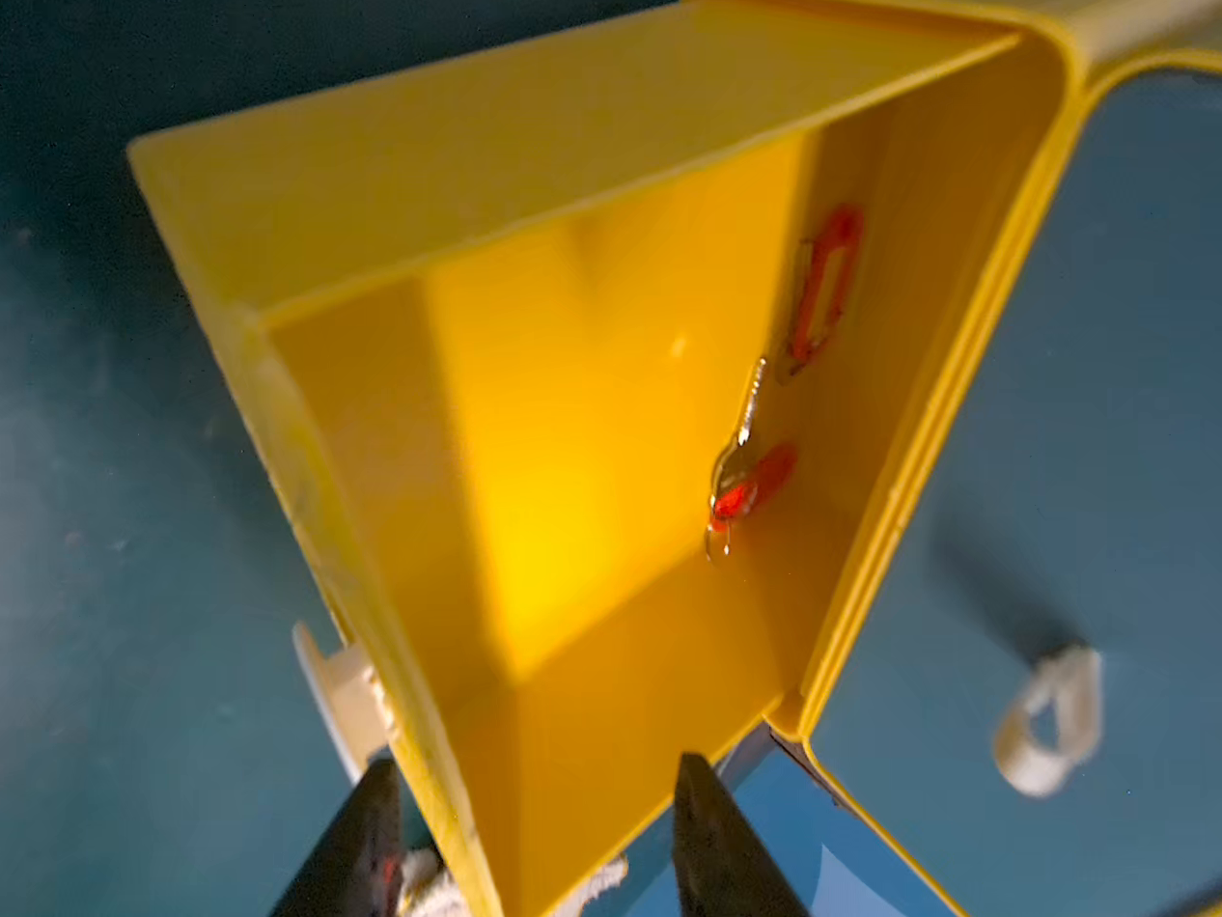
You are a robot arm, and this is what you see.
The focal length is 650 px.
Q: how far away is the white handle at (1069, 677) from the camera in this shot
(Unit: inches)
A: Its depth is about 4in.
